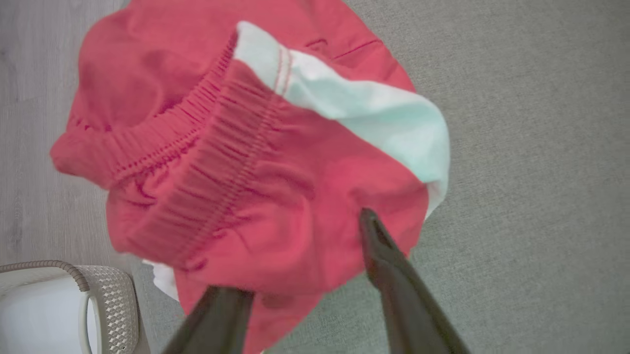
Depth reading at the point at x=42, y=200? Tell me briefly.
It's about 0.525m away.

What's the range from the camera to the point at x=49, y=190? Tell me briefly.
Somewhere near 0.533m.

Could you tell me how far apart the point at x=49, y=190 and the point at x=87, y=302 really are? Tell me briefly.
They're about 0.308m apart.

